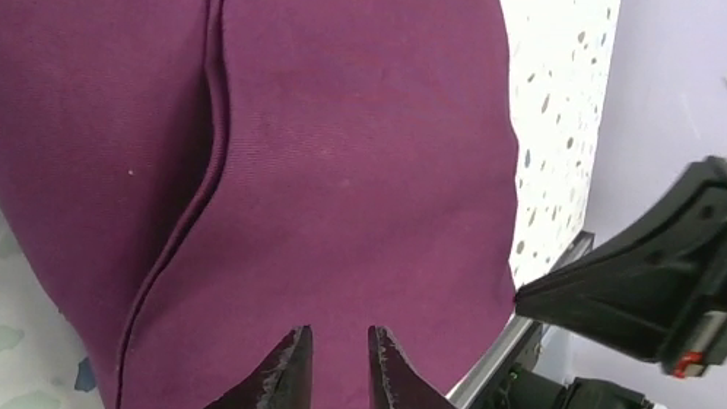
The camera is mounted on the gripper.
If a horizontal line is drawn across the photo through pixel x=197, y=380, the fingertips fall above it.
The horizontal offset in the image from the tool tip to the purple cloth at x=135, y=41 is 2.1 inches to the left.
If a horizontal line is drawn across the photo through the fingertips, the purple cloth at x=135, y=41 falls above it.
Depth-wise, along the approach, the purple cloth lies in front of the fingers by 2.3 inches.
